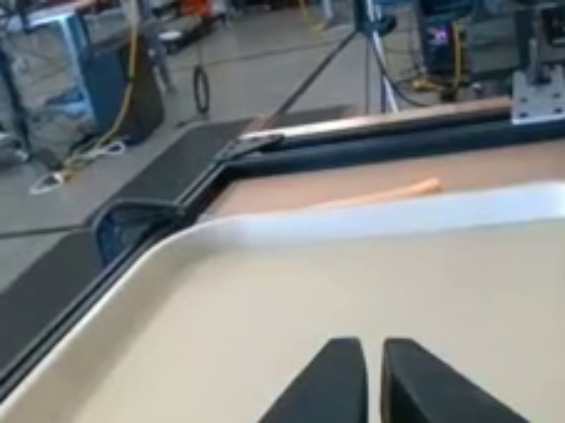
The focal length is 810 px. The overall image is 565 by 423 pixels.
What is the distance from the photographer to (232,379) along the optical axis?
0.44 metres

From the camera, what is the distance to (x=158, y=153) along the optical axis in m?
3.74

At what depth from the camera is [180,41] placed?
18.664ft

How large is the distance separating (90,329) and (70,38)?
3630 millimetres

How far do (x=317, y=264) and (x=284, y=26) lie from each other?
5.41m

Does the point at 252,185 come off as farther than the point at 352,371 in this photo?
Yes

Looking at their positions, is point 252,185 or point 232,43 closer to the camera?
point 252,185

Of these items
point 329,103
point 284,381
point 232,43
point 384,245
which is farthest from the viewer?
point 232,43

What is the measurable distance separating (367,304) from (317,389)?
405 mm

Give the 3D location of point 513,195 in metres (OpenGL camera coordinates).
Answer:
(0.159, 0.011, -0.550)

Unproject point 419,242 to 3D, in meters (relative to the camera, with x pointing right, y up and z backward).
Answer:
(0.094, -0.021, -0.552)

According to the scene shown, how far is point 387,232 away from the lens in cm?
57.5

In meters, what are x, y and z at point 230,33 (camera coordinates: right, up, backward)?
(-0.381, 1.306, -5.976)

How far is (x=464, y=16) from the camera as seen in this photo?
60.3 centimetres

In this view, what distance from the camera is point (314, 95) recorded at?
396.9 cm

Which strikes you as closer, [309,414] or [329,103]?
[309,414]

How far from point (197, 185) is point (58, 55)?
409.6 cm

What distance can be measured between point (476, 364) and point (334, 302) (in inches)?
4.52

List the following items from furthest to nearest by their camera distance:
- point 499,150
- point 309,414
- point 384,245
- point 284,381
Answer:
point 499,150
point 384,245
point 284,381
point 309,414

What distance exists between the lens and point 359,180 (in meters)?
0.71

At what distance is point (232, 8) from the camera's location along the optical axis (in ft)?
19.97

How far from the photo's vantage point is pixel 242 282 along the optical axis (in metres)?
0.55

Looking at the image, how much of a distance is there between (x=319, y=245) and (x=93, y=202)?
9.388 feet
